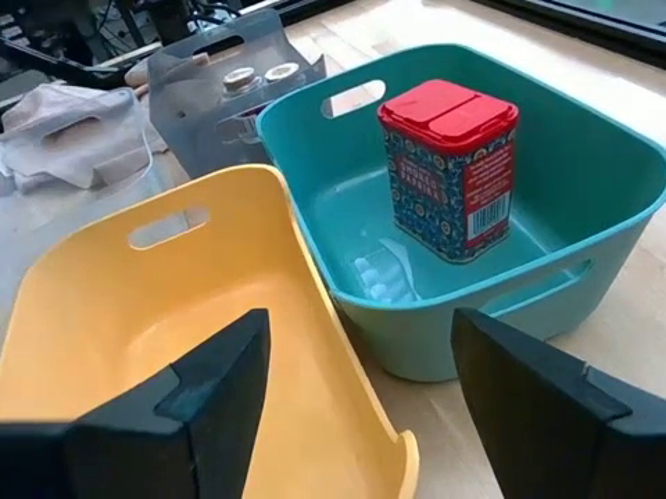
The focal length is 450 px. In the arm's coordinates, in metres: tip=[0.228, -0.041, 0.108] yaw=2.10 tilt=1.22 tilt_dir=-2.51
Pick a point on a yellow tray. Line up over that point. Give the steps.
Yellow tray: pixel (120, 304)
Going straight down, the gripper lands: below the image
Offset right in the image ≈ -0.169 m
Offset up in the image ≈ 0.123 m
Image right, in the arm's axes = (cos(yaw), sin(yaw)) = (cos(2.10), sin(2.10)) = (-0.505, 0.863)
Image up, in the arm's axes = (-sin(yaw), cos(yaw)) = (-0.863, -0.505)
Move = offset right × image right + offset up × image up = -0.169 × (-0.505, 0.863) + 0.123 × (-0.863, -0.505) = (-0.021, -0.208) m
Goal = tip + move = (0.228, -0.041) + (-0.021, -0.208) = (0.207, -0.249) m
Length of the move = √((-0.021)² + (-0.208)²) = 0.209 m
Lined up to begin with (within 0.02 m)? 0.209 ≥ 0.02, so no
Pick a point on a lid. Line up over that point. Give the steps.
Lid: pixel (443, 112)
Going straight down, the gripper lands: below the image
Offset right in the image ≈ 0.048 m
Offset up in the image ≈ 0.147 m
Image right, in the arm's axes = (cos(yaw), sin(yaw)) = (cos(2.10), sin(2.10)) = (-0.505, 0.863)
Image up, in the arm's axes = (-sin(yaw), cos(yaw)) = (-0.863, -0.505)
Move = offset right × image right + offset up × image up = 0.048 × (-0.505, 0.863) + 0.147 × (-0.863, -0.505) = (-0.151, -0.033) m
Goal = tip + move = (0.228, -0.041) + (-0.151, -0.033) = (0.077, -0.074) m
Length of the move = √((-0.151)² + (-0.033)²) = 0.155 m
Lined up to begin with (within 0.02 m)? 0.155 ≥ 0.02, so no
